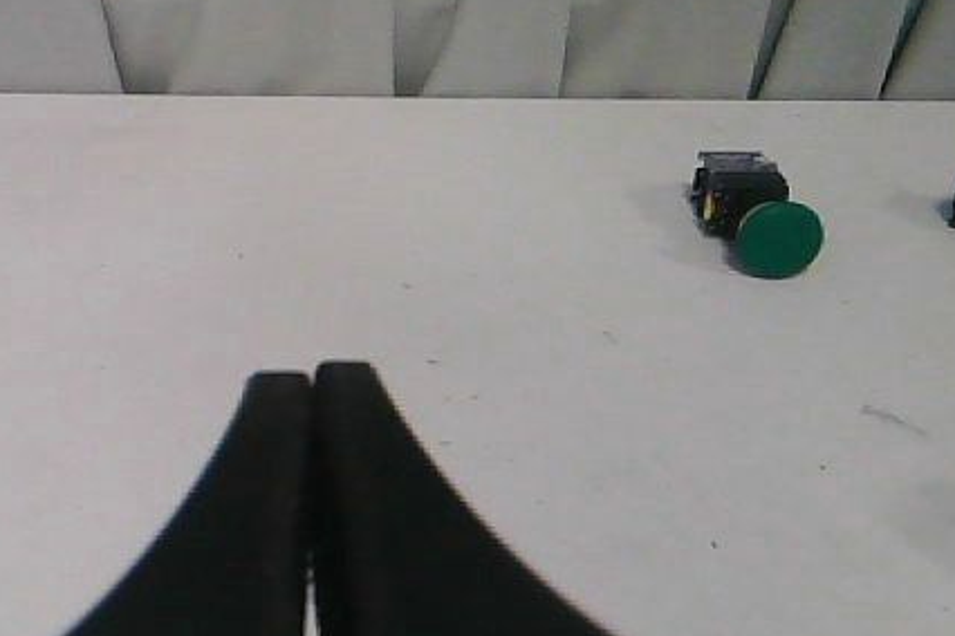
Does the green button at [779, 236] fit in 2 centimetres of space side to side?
no
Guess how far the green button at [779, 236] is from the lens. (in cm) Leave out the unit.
50.4
